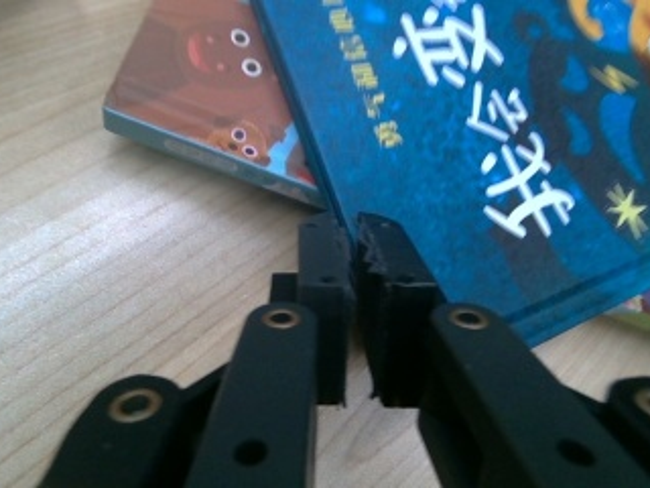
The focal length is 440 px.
Q: pixel column 462, row 452 further from lens than pixel column 198, row 202
Yes or no?
A: no
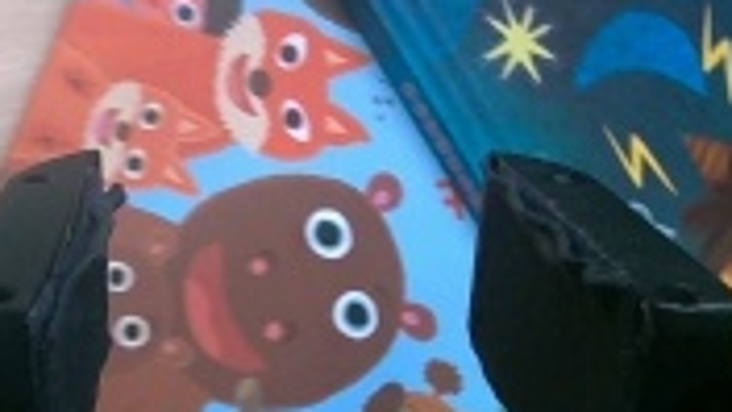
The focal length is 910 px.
Q: pixel column 542, row 276 further from lens than pixel column 451, row 151
Yes or no?
A: no
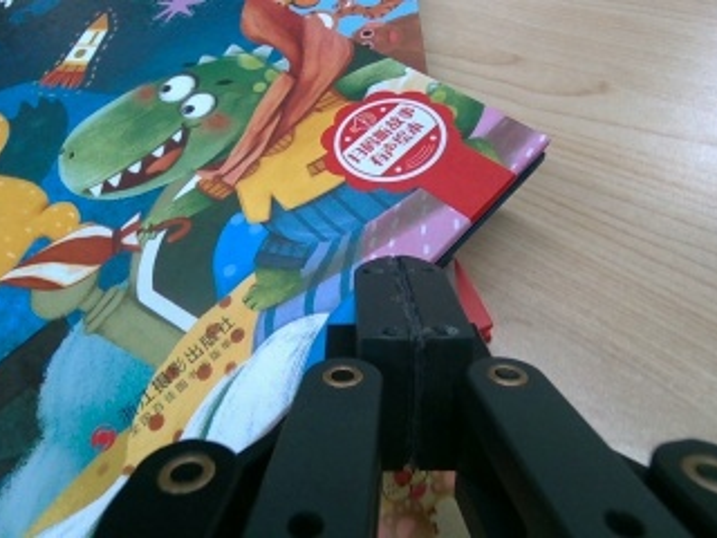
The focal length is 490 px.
Q: pixel column 402, row 45 further from lens than pixel column 3, row 223
Yes or no?
A: yes
